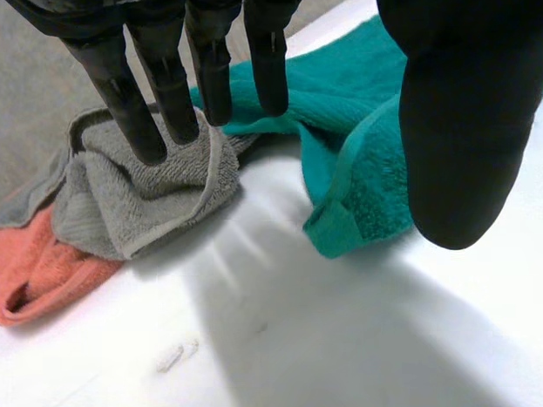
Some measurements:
Relative to the camera, the spot at pixel (519,230) sits at a depth of 13.7cm.
Relative to the camera, the spot at pixel (289,313) sits at a depth of 15.8cm.
Relative to the camera, the spot at pixel (241,30) sits at a depth of 67.9cm.
Relative to the camera, the spot at pixel (489,369) sits at a depth of 10.6cm.
Relative to the camera, the spot at pixel (509,355) sits at a depth of 10.7cm.
Relative to the camera, the spot at pixel (31,390) sits at a depth of 21.0cm.
